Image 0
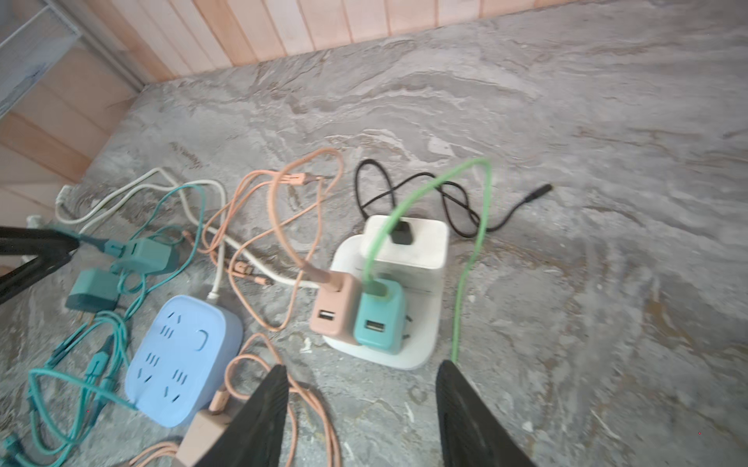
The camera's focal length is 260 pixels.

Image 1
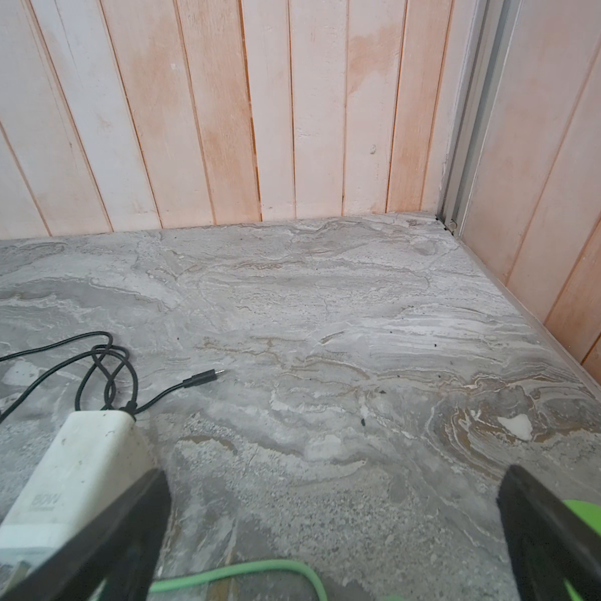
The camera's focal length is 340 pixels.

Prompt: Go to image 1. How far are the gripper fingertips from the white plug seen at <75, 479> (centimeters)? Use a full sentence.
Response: Distance from the claw tips to the white plug seen at <75, 479> is estimated at 12.0 cm.

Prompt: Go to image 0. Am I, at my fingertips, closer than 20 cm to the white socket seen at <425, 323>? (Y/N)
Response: Y

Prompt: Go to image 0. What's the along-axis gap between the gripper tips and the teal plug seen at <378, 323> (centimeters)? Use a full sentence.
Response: The forward distance from the fingertips along the gripper's axis to the teal plug seen at <378, 323> is 5.9 cm.

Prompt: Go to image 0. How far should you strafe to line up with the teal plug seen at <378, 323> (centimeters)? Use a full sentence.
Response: Relative to the jaws, the side-to-side position of the teal plug seen at <378, 323> is 1.6 cm to the right.

